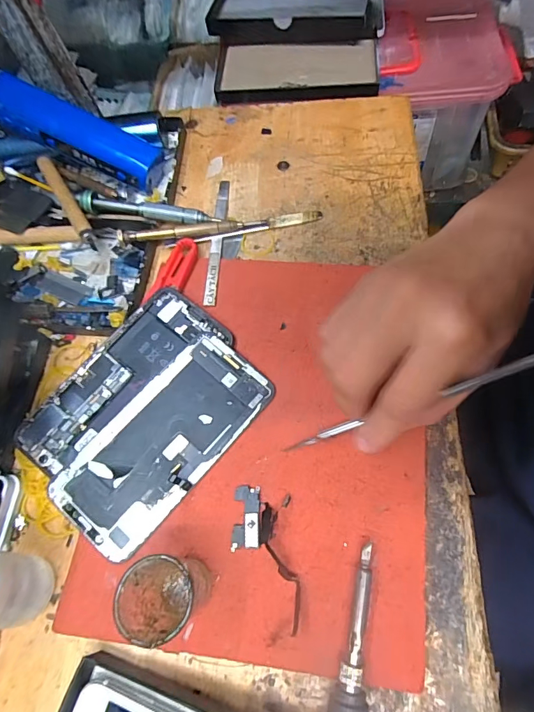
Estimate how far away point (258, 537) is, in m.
0.225
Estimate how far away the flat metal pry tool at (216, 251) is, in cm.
32.8
